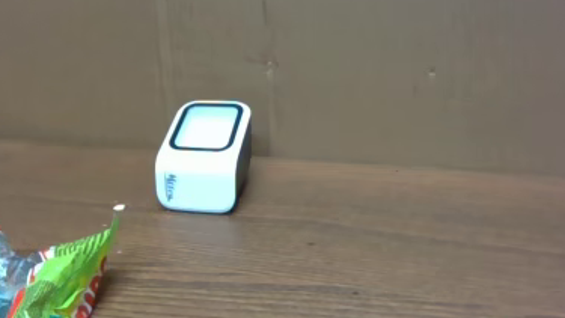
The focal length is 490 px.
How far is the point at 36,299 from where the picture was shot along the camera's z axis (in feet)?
1.07

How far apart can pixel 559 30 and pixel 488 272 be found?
27.9 centimetres

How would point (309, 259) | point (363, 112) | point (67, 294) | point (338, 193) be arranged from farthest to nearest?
point (363, 112) → point (338, 193) → point (309, 259) → point (67, 294)

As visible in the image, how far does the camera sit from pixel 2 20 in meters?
0.69

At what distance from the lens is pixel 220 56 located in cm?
63.2

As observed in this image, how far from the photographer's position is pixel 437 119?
1.977ft

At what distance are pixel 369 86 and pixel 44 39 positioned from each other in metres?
0.46

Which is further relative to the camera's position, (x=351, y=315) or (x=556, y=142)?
(x=556, y=142)

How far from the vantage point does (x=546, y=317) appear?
1.231 feet

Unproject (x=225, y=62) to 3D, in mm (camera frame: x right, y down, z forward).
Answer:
(-75, -125, 634)

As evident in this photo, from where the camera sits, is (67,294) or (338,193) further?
(338,193)

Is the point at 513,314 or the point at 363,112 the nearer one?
the point at 513,314

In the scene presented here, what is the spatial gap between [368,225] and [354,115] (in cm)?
17.5

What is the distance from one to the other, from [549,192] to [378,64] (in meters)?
0.23

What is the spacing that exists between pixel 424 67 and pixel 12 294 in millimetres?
481

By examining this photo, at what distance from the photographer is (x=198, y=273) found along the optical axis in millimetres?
425

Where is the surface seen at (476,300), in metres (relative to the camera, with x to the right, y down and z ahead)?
(0.151, 0.111, 0.393)

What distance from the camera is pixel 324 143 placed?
0.65m

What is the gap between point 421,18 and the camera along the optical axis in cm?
56.2

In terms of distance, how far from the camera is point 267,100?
642 mm

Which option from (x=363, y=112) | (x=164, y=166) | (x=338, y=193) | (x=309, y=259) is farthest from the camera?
(x=363, y=112)

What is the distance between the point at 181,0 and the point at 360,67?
23.9 cm

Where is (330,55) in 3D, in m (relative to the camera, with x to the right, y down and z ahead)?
(0.056, -0.125, 0.601)
